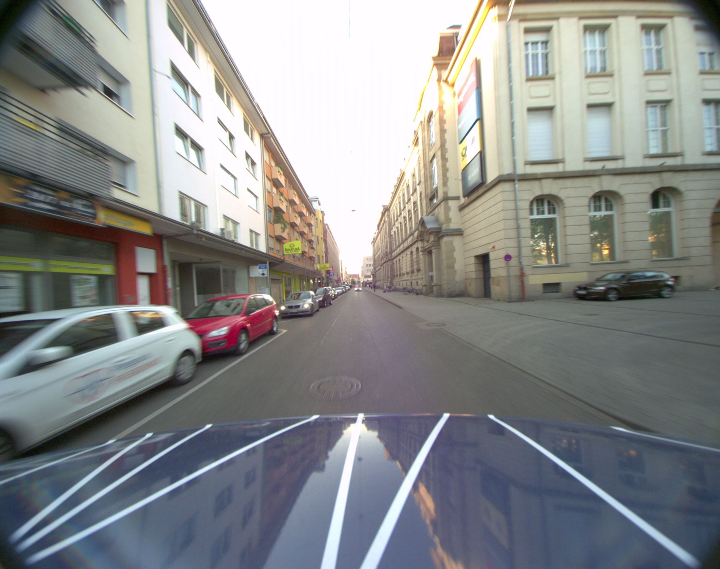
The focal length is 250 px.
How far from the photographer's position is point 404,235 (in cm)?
3995

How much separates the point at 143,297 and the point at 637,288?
21.5 meters

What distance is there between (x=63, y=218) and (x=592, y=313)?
1657cm

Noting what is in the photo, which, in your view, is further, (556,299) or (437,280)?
(437,280)

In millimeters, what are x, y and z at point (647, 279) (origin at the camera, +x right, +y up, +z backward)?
(14474, 415, -12809)

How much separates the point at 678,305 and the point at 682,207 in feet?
28.2

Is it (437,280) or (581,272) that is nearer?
(581,272)

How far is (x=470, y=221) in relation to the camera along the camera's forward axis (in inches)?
731

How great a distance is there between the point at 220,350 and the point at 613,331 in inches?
400

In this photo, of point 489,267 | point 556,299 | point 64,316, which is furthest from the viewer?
point 489,267

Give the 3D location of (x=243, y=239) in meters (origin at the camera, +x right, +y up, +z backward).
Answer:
(-8.28, 3.36, -17.80)

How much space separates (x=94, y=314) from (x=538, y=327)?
48.0ft

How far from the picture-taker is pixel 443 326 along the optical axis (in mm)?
9314

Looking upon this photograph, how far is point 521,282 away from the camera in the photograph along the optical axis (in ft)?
47.1

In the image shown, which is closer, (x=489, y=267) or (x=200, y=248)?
(x=200, y=248)

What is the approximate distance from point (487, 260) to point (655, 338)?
1237 centimetres

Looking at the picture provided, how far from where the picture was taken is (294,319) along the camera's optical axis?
1385 cm

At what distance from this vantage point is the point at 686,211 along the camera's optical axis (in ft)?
47.7

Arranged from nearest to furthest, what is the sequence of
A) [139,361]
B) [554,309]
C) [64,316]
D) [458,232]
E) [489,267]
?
[139,361], [64,316], [554,309], [489,267], [458,232]

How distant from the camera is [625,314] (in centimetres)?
925

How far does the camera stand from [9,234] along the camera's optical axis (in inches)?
226

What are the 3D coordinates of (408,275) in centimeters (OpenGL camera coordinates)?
(715, 179, -3845)

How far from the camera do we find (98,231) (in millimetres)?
6341
